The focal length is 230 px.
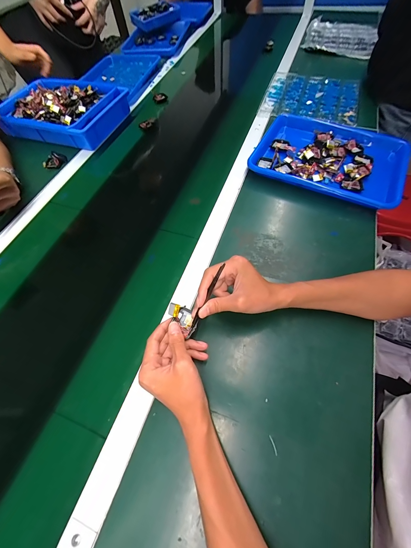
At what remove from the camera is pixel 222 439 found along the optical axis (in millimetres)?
319

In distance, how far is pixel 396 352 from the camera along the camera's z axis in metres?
0.661

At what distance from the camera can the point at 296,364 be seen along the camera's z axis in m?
0.362

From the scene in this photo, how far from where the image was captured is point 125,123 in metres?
0.751

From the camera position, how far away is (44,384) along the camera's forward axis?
72.0 centimetres

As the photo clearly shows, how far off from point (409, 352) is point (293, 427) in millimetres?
539

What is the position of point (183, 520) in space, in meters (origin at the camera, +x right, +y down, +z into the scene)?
(-0.026, 0.298, 0.283)

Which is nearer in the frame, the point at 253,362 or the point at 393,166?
the point at 253,362

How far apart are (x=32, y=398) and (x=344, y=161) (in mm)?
1051

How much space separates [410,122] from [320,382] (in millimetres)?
776

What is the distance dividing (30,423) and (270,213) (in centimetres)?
84.2

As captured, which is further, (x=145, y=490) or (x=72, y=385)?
(x=72, y=385)

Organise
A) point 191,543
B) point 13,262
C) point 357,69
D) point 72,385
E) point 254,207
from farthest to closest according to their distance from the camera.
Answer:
point 357,69 > point 13,262 > point 254,207 > point 72,385 > point 191,543

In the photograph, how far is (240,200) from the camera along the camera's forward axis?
1.690ft

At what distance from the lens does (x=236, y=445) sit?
31.5 cm

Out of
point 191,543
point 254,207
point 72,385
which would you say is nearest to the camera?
point 191,543

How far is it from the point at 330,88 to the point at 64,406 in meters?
1.068

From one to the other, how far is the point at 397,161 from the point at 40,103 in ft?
3.179

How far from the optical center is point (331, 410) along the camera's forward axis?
1.086ft

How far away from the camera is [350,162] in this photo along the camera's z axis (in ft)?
1.811

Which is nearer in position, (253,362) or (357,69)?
(253,362)

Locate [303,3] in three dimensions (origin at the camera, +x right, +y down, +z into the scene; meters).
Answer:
(0.534, -1.481, 1.277)

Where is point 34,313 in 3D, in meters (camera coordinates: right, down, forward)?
(-0.555, 0.128, 0.760)
